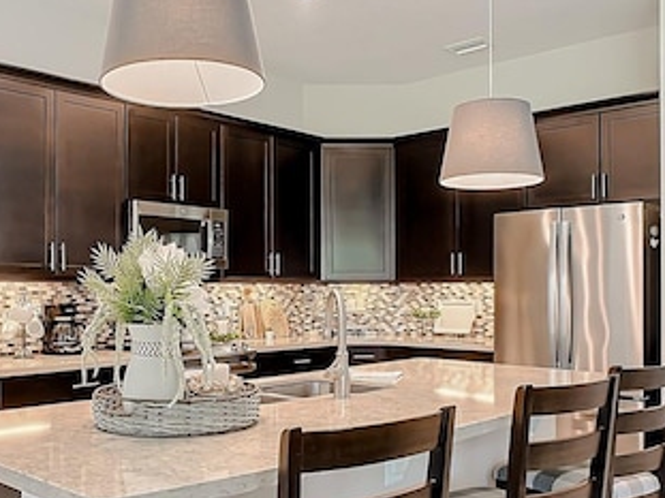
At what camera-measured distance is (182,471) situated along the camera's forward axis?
1508 mm

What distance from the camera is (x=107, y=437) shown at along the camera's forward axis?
1854 mm

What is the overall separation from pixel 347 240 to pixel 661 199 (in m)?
2.46

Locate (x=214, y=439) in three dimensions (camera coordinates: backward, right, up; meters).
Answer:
(-1.86, -0.30, -0.49)

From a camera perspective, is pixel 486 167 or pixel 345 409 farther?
pixel 486 167

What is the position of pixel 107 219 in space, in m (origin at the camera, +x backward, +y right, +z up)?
(-4.35, -1.35, 0.18)

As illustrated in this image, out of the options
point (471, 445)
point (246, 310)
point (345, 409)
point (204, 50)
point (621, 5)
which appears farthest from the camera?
point (246, 310)

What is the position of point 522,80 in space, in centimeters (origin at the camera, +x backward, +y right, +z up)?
(-571, 143, 127)

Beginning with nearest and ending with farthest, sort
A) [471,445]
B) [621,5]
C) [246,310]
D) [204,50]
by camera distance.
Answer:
[204,50] < [471,445] < [621,5] < [246,310]

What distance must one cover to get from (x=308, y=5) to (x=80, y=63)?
1504 mm

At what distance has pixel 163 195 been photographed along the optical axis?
4685 mm

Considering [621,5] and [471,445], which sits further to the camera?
[621,5]

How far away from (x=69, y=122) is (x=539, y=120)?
119 inches

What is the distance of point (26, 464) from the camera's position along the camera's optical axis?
153 cm

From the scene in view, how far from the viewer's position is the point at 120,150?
14.7 feet

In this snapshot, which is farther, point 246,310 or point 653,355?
point 246,310

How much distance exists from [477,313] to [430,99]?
1.83 m

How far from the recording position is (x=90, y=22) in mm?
4727

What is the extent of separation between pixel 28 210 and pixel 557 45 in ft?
12.4

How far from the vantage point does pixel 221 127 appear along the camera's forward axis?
513 centimetres

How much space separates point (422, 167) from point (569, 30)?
1.44 meters

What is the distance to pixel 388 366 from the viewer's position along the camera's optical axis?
356cm

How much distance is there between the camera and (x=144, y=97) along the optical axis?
2241 mm
